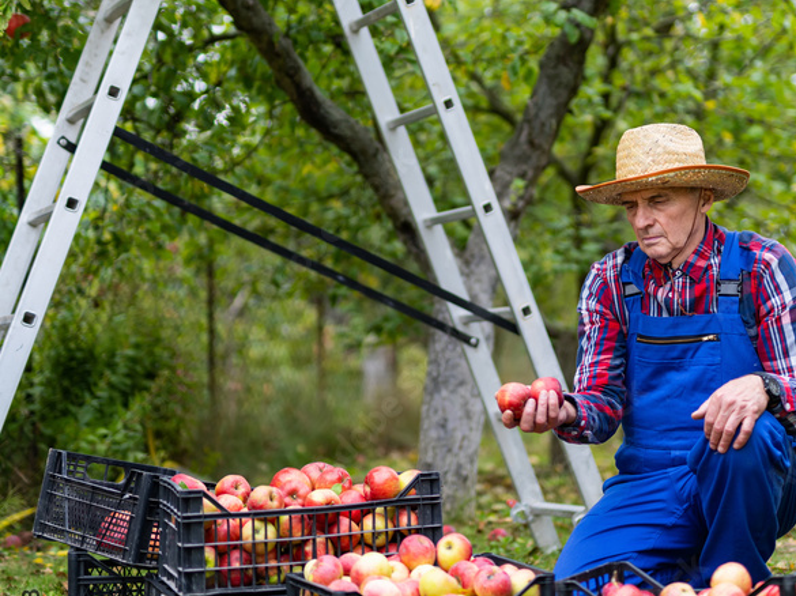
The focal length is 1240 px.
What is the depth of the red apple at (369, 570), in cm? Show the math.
Edge pixels: (349, 575), (388, 560)
Real size ≈ 10.6 cm
Size in the image = √((388 − 349)² + (575 − 560)²) = 42 px
Distance = focal length × real size / size in the image = 1240 × 10.6 / 42 = 313.0 cm
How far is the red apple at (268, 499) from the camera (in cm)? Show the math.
Edge pixels: (246, 499), (284, 497)
Real size ≈ 10.8 cm
Size in the image = √((284 − 246)² + (499 − 497)²) = 38 px
Distance = focal length × real size / size in the image = 1240 × 10.8 / 38 = 352.4 cm
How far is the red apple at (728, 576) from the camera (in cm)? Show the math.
Edge pixels: (710, 580), (752, 580)
Real size ≈ 10.5 cm
Size in the image = 752 − 710 = 42 px
Distance = focal length × real size / size in the image = 1240 × 10.5 / 42 = 310.0 cm
